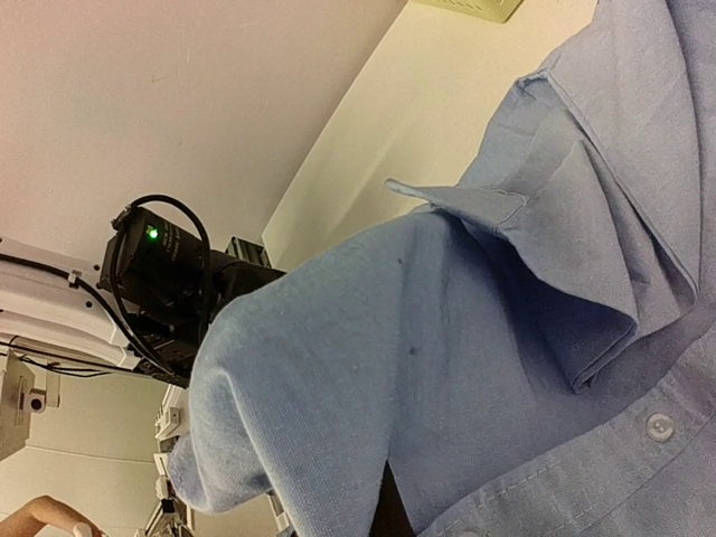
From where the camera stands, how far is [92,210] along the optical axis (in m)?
0.46

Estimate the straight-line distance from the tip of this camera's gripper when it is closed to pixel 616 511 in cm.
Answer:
13.1

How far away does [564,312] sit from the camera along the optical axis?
0.511 ft

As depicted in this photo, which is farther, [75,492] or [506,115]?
[75,492]

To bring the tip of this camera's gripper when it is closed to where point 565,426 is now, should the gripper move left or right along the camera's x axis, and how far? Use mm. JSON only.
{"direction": "right", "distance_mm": 97}

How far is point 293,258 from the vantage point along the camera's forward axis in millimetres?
471

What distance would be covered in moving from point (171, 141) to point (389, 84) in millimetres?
284

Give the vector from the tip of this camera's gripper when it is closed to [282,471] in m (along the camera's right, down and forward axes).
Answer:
(-0.013, -0.012, -0.025)

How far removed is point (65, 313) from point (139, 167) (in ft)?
0.84

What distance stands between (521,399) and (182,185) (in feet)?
1.61

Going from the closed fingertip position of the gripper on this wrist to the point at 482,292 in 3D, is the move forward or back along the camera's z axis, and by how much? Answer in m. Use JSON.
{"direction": "forward", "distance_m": 0.066}

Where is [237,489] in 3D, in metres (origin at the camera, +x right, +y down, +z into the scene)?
(-0.031, 0.060, 0.090)

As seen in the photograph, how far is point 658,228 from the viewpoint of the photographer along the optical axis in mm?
141

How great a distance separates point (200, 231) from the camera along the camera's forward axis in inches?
10.57

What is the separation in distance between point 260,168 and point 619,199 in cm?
45.7

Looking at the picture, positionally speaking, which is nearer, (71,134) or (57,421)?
(71,134)

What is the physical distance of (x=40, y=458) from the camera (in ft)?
3.00

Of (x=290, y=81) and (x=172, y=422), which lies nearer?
(x=290, y=81)

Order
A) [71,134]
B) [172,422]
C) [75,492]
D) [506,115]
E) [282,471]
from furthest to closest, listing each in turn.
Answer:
[75,492] > [172,422] > [71,134] > [506,115] > [282,471]

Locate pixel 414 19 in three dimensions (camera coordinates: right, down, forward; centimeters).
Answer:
(7.9, -30.5, 39.8)

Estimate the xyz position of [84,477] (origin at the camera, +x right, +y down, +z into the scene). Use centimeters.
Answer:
(-92.0, 72.0, 97.8)

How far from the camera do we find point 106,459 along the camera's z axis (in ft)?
3.52

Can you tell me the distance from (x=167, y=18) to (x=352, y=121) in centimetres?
26.4

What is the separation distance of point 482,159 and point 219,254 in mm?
200

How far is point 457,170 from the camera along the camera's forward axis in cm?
29.5

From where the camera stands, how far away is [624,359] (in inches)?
5.73

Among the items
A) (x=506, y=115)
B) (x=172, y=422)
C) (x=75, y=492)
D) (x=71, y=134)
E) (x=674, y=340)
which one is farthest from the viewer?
(x=75, y=492)
